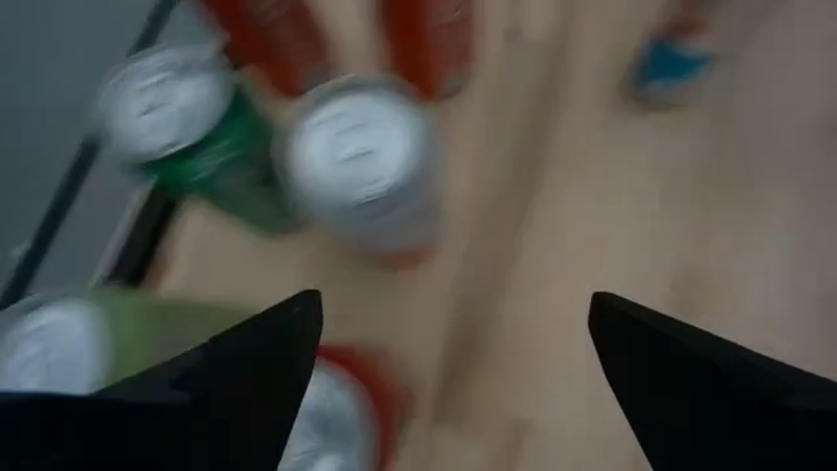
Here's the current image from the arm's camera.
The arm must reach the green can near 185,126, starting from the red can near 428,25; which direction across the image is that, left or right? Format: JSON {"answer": "left"}
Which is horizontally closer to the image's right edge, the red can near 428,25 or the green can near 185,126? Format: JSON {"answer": "the red can"}
